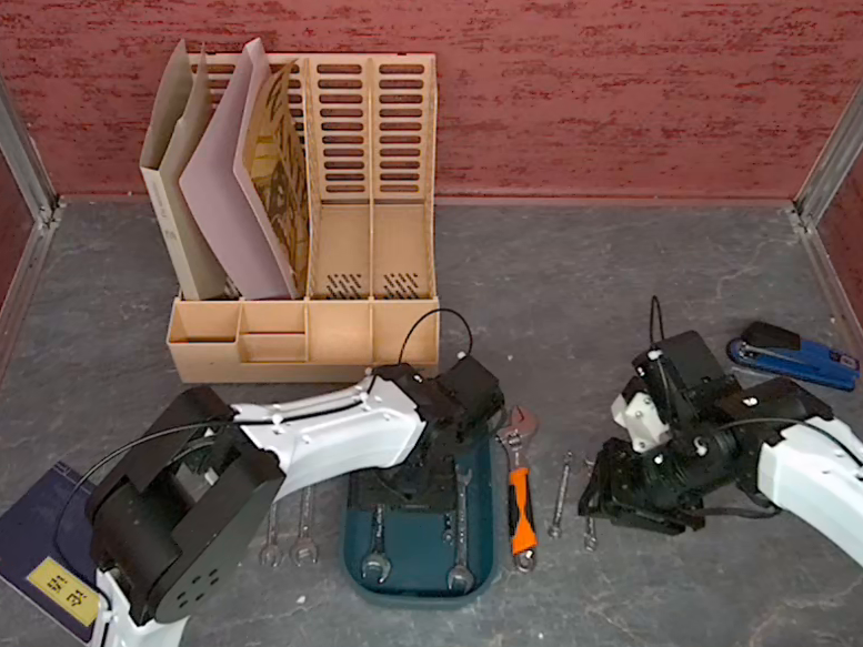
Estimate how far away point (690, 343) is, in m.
0.691
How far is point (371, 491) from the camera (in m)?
0.833
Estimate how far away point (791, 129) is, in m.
1.171
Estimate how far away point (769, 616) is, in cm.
85.4
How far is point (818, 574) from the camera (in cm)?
88.3
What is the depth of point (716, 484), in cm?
68.0
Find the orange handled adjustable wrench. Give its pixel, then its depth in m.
(525, 534), 0.895 m
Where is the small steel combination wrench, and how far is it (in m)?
(554, 531), 0.906 m
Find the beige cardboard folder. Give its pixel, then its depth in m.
(166, 153), 0.852 m
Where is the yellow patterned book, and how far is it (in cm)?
(273, 93), 98.7 cm
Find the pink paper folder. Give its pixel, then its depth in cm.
(212, 183), 90.9 cm
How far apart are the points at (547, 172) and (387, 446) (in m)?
0.697
